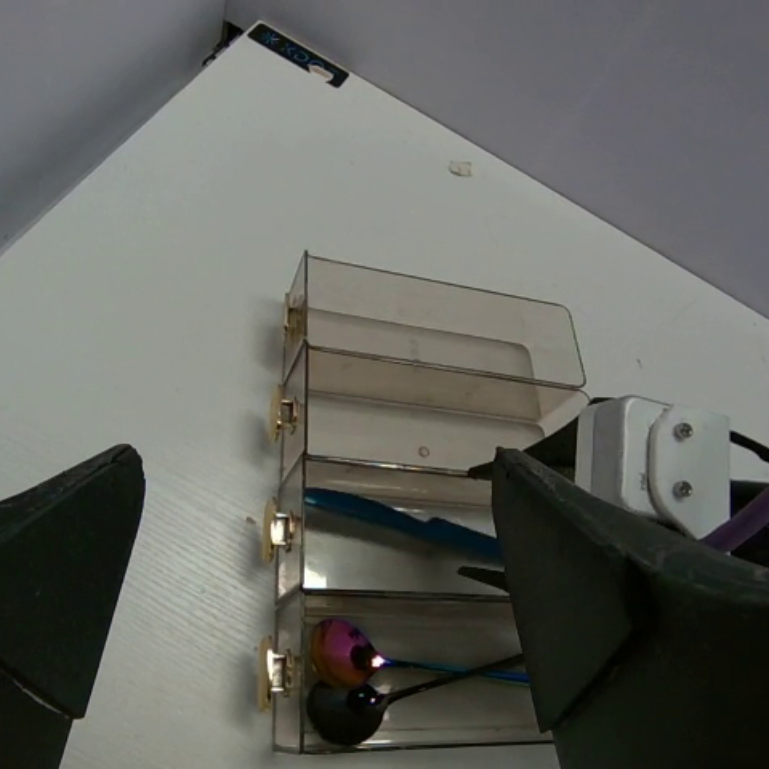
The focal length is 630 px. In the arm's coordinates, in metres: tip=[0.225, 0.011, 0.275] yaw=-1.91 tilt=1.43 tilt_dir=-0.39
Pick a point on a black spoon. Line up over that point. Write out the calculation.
Black spoon: pixel (346, 716)
Where the gripper would land: (179, 640)
Error right in the image ≈ 0.095 m
Error up in the image ≈ -0.040 m
Image right, in the arm's axes = (cos(yaw), sin(yaw)) = (cos(-1.91), sin(-1.91)) = (-0.333, -0.943)
Image up, in the arm's axes = (-sin(yaw), cos(yaw)) = (0.943, -0.333)
Move = error right · image right + error up · image up = 0.095 · (-0.333, -0.943) + (-0.040) · (0.943, -0.333) = (-0.069, -0.076) m
New position = tip + move = (0.225, 0.011) + (-0.069, -0.076) = (0.156, -0.065) m
Length of the move = √((-0.069)² + (-0.076)²) = 0.103 m
Lined up before moving (within 0.02 m)? 0.103 ≥ 0.02, so no
